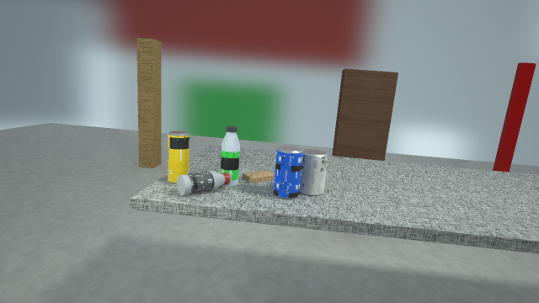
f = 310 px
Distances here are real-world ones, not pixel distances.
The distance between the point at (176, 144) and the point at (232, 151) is 14.3 centimeters.
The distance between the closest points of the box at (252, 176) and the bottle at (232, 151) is 3.1 centimeters.
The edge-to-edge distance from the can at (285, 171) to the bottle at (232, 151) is 10.9 centimeters.
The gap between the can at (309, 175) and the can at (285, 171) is 0.7 centimeters.
